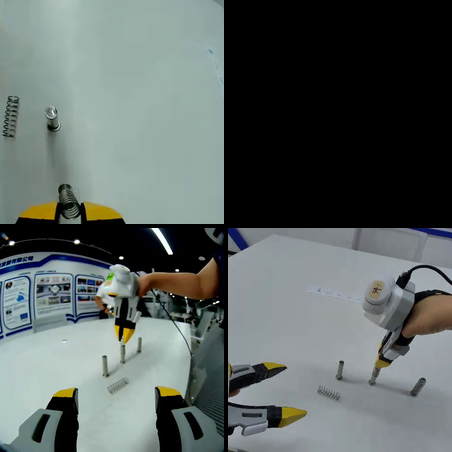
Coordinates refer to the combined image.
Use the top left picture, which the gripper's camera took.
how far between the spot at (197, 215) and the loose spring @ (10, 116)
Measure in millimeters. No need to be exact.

about 346mm

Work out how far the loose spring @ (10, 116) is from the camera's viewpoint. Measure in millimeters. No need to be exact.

about 168mm

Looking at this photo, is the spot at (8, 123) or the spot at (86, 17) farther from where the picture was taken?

the spot at (86, 17)

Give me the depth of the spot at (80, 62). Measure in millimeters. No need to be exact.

about 220mm

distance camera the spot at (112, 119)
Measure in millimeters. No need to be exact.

about 212mm

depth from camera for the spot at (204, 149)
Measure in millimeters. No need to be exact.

about 257mm

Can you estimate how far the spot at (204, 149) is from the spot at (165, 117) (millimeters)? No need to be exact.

about 106mm

